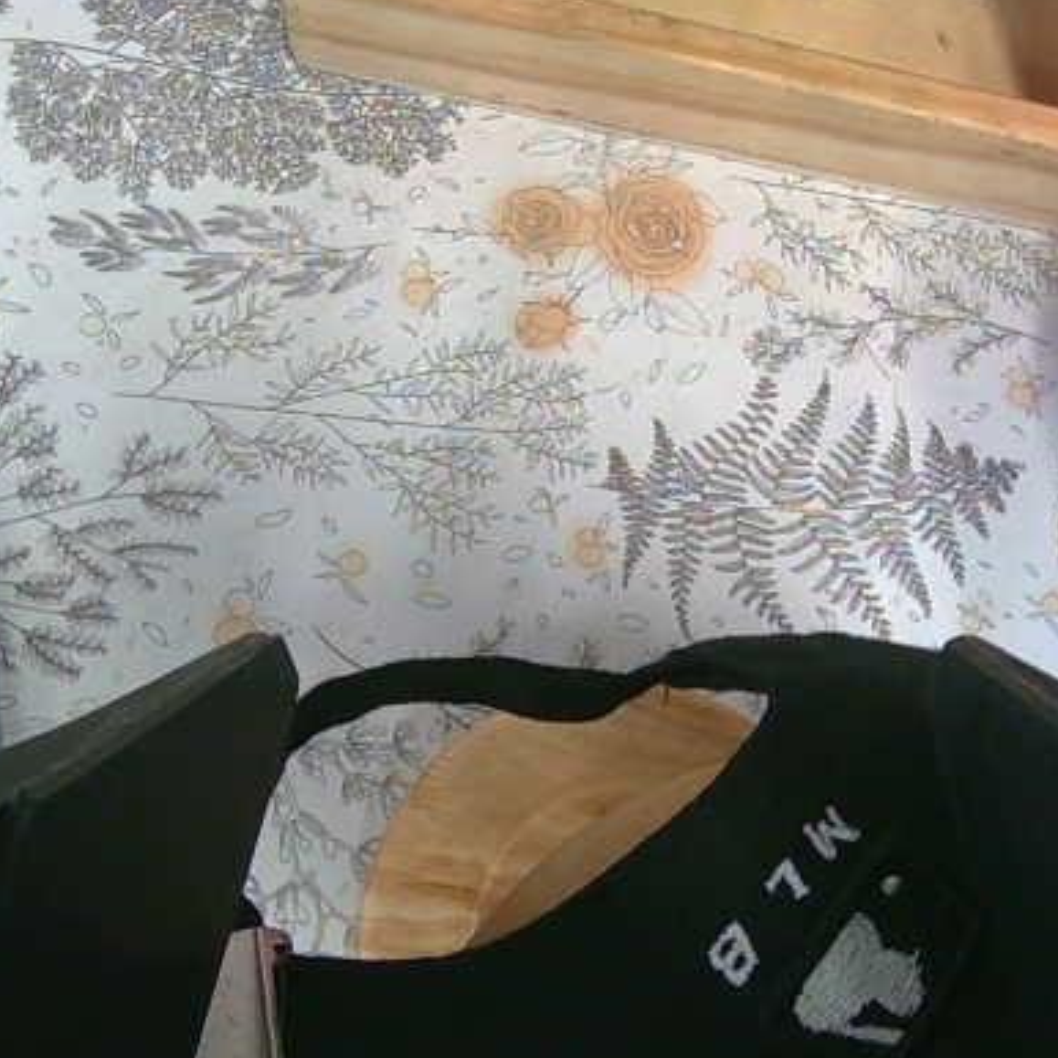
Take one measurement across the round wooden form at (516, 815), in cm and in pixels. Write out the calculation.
Actual size ≈ 12.0 cm
Endpoints: (358, 939), (678, 690)
Apparent size = √((678 − 358)² + (939 − 690)²) = 405 px
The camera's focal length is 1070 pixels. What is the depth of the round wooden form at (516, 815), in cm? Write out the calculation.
Depth = focal length × actual size ÷ apparent size = 1070 × 12.0 ÷ 405 = 31.7 cm
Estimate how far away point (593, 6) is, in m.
0.343
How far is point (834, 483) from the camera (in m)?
0.382
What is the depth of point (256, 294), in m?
0.357
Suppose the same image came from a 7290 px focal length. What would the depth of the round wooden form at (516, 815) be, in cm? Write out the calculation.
Depth = focal length × actual size ÷ apparent size = 7290 × 12.0 ÷ 405 = 216.0 cm
